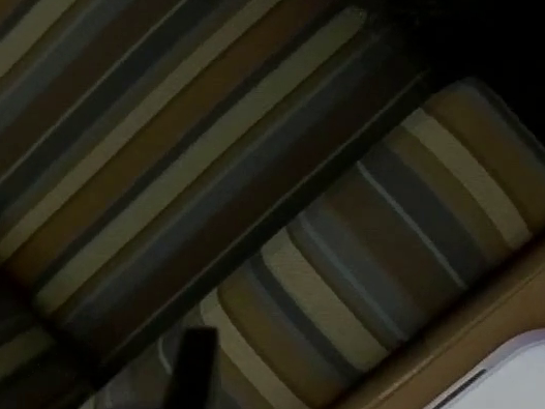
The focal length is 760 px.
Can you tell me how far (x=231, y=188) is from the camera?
756mm

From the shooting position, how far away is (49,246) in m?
0.785

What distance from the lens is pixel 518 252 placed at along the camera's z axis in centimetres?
55.5

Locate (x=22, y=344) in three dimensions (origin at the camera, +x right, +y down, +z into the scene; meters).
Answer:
(-0.238, 0.133, 0.718)

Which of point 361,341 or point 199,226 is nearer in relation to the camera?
point 361,341

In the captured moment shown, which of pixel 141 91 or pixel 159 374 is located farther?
pixel 141 91

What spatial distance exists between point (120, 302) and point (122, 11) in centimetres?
28.8

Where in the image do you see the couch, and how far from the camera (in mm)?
[59,91], 781 mm

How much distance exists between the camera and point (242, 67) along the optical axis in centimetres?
75.5

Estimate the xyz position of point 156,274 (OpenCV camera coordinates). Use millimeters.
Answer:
(-117, 72, 766)

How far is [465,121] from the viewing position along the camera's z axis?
55.4 centimetres

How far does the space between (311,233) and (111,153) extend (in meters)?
0.291

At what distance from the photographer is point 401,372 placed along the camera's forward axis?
0.530 m

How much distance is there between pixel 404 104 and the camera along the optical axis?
2.416ft

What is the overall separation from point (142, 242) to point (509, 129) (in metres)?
0.384

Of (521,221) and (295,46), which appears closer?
(521,221)

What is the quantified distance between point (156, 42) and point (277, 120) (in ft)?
0.466

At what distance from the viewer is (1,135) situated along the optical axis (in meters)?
0.792
